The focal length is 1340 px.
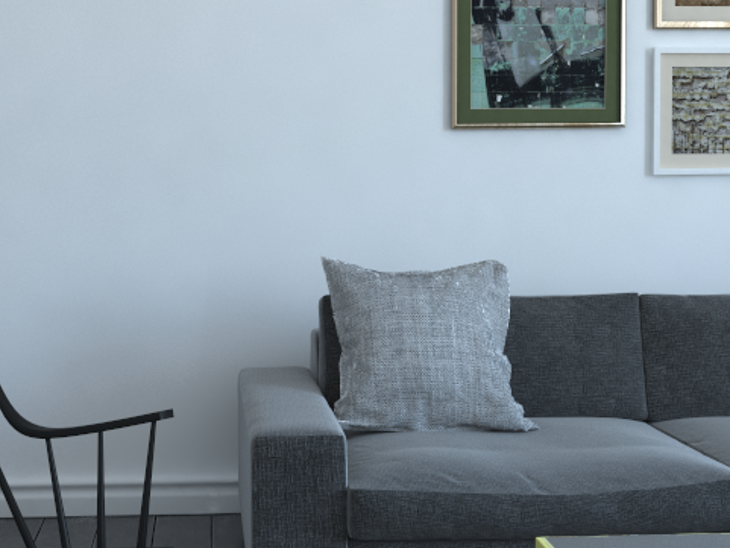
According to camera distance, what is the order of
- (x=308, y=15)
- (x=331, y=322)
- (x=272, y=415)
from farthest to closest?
(x=308, y=15)
(x=331, y=322)
(x=272, y=415)

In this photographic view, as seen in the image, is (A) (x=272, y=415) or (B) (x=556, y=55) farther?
(B) (x=556, y=55)

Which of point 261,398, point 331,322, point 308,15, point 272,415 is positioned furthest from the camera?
point 308,15

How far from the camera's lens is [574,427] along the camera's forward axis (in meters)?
3.68

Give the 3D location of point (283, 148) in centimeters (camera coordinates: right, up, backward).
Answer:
(-26, 40, -419)

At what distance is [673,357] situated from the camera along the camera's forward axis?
3971 millimetres

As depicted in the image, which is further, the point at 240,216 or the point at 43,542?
the point at 240,216

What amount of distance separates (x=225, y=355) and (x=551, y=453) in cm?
124

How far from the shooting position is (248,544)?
3.29 metres

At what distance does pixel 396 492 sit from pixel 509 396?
606 mm

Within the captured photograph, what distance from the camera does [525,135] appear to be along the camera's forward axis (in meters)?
4.28

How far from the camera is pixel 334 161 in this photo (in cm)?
421

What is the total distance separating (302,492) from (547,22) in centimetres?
189

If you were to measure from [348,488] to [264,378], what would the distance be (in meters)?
0.78

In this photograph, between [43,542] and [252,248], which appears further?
[252,248]

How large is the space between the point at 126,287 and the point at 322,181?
701 millimetres

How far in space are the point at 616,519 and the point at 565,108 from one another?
5.12ft

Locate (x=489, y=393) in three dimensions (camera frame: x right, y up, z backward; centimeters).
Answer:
(33, -32, -359)

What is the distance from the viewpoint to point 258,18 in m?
4.15

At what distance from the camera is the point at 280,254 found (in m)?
4.22

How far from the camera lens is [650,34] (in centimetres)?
431

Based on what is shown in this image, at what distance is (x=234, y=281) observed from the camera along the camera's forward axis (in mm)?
4207

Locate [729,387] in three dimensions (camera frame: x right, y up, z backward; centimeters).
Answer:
(105, -33, -396)
